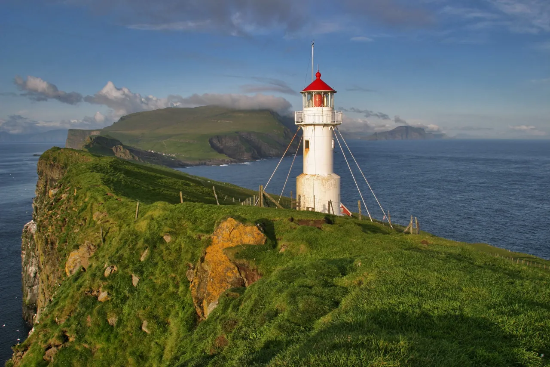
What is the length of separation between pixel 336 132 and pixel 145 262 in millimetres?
19021

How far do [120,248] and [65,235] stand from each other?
10682 millimetres

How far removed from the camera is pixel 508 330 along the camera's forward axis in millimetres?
8859

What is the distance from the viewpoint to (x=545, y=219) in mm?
65000

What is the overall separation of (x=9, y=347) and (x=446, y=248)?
42.9m

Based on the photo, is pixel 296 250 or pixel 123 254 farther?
pixel 123 254

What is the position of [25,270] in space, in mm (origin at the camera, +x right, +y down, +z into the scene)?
(-30238, 10574, 42844)

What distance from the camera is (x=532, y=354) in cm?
791

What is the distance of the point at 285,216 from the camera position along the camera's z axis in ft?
73.2

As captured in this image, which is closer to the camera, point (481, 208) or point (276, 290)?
point (276, 290)

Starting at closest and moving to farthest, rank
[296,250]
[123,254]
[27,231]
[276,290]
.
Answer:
1. [276,290]
2. [296,250]
3. [123,254]
4. [27,231]

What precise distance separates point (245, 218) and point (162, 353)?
322 inches

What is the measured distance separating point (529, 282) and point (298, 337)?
8.39 meters

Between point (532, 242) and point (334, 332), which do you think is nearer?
point (334, 332)

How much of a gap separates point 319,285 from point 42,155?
196 feet

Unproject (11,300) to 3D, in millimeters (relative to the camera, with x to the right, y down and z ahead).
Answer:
(-33542, 14871, 44969)

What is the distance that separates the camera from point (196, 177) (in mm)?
76812

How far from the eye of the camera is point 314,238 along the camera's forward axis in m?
18.5

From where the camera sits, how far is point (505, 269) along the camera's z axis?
14688 mm

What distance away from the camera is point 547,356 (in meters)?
7.92

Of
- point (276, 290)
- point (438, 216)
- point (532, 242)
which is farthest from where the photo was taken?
point (438, 216)

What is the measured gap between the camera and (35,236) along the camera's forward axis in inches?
1465

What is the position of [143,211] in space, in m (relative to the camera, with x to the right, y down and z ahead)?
(-10.18, 2.16, 27.31)
